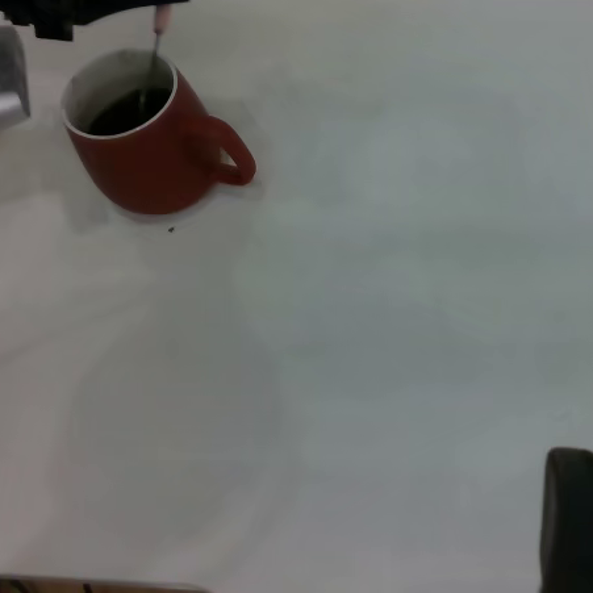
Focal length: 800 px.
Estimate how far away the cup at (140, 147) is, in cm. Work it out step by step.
Actual size ≈ 9.5 cm
Edges: (99, 187), (196, 96)
Size in the image = √((196 − 99)² + (187 − 96)²) = 133 px
Depth = focal length × actual size / size in the image = 800 × 9.5 / 133 = 57.1 cm
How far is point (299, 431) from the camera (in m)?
0.50
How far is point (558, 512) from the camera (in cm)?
10.4
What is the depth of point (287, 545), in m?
0.46
